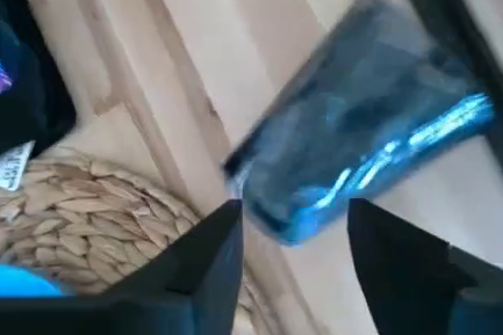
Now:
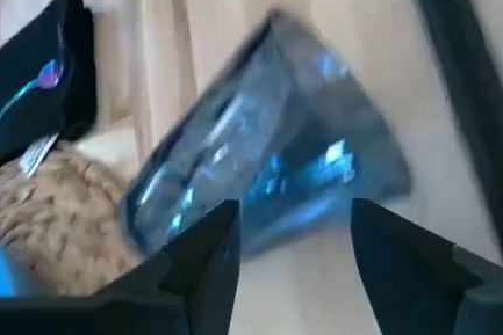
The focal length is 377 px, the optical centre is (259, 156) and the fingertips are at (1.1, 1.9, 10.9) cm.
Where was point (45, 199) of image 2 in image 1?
[46, 208]
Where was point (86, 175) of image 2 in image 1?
[93, 171]
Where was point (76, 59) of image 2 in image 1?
[38, 56]
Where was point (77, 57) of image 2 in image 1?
[37, 53]
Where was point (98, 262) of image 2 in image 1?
[138, 248]
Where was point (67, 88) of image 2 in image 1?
[43, 88]
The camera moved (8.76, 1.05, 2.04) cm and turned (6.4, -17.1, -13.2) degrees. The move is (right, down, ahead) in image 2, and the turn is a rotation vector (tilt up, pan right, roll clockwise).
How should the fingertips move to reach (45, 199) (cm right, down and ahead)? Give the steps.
In image 1: (46, 208)
Lens distortion: small
Without the rotation = (46, 208) rotated by (-6.4, 17.1, 13.2) degrees = (164, 210)
Shift in x = 164 − 45 = 119 px
Pixels from centre = 164 − 259 = -95 px
Depth = (focal length × move right − pixels from centre × move ahead) ÷ shift = (377 × 8.76 − (-95) × 2.04) ÷ 119 = (3302.52 − (-193.8)) ÷ 119 = 3496.32 ÷ 119 = 29.4 cm
Right of the camera ≈ -16.9 cm
Down from the camera ≈ 3.4 cm
Offset = (right, down, depth) − fingertips = (-16.9, 3.4, 29.4) − (1.1, 1.9, 10.9) = (-18.0, 1.5, 18.5) cm
Would the fingertips close on that exact spot? no
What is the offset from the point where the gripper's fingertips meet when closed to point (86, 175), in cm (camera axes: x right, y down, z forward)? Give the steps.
In image 1: (93, 171)
Lens distortion: small
Without the rotation = (93, 171) rotated by (-6.4, 17.1, 13.2) degrees = (210, 187)
Shift in x = 210 − 86 = 124 px
Pixels from centre = 210 − 259 = -49 px
Depth = (focal length × move right − pixels from centre × move ahead) ÷ shift = (377 × 8.76 − (-49) × 2.04) ÷ 124 = (3302.52 − (-99.96)) ÷ 124 = 3402.48 ÷ 124 = 27.4 cm
Right of the camera = (x − centre x) × depth ÷ focal length = (86 − 259) × 27.4 ÷ 377 = -12.6 cm
Down from the camera = (y − centre y) × depth ÷ focal length = (175 − 156) × 27.4 ÷ 377 = 1.4 cm
Offset = (right, down, depth) − fingertips = (-12.6, 1.4, 27.4) − (1.1, 1.9, 10.9) = (-13.7, -0.5, 16.5) cm
Would the fingertips close on that exact spot? no
